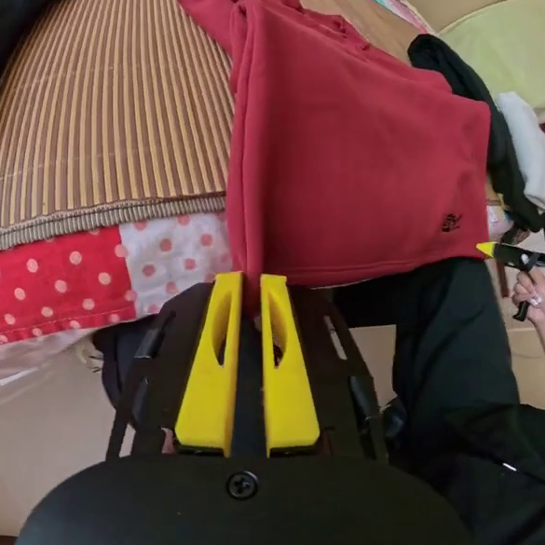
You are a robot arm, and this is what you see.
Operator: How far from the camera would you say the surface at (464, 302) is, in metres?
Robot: approximately 0.405 m
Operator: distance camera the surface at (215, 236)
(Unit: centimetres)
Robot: approximately 18.3 cm
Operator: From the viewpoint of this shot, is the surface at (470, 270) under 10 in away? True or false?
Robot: false
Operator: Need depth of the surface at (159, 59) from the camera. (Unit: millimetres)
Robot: approximately 182 mm
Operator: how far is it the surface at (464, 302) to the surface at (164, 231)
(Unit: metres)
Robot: approximately 0.490 m
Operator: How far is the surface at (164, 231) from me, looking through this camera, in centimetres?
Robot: approximately 16.2 cm
